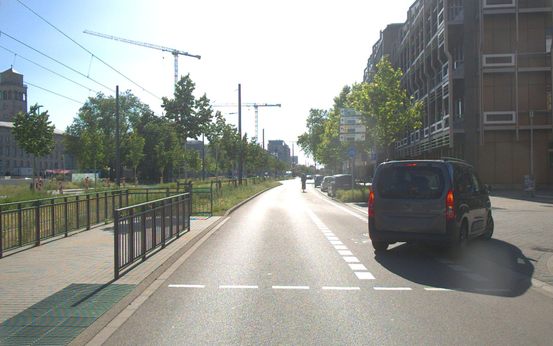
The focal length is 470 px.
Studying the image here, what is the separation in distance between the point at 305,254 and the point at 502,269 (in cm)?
343

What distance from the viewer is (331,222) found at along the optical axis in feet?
49.4

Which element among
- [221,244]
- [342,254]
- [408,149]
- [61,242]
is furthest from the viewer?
[408,149]

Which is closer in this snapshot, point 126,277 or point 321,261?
point 126,277

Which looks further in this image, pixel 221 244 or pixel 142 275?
pixel 221 244

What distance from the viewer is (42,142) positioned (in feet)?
95.5

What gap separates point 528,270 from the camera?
7.60m

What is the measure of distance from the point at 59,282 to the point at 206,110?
1412cm

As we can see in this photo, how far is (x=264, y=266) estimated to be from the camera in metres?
7.82

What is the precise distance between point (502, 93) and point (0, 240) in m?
35.0

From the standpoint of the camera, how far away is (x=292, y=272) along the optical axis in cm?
740

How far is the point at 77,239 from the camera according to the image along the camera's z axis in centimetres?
1103

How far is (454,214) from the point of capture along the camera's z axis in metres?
8.40

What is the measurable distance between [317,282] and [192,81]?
14.7 meters

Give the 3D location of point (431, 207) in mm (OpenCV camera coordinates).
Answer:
(2797, 605, 8550)

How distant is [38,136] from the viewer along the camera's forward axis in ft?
94.2

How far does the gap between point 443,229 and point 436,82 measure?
118ft

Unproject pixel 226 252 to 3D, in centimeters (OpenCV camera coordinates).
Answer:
(-96, 145, 906)

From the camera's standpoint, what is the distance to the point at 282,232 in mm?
12184

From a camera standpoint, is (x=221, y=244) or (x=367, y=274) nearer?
(x=367, y=274)

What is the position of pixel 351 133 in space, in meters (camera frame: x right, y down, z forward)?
(6.09, -3.05, 38.59)

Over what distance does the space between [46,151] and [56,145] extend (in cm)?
105

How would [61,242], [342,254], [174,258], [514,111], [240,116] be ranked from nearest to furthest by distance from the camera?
1. [174,258]
2. [342,254]
3. [61,242]
4. [514,111]
5. [240,116]
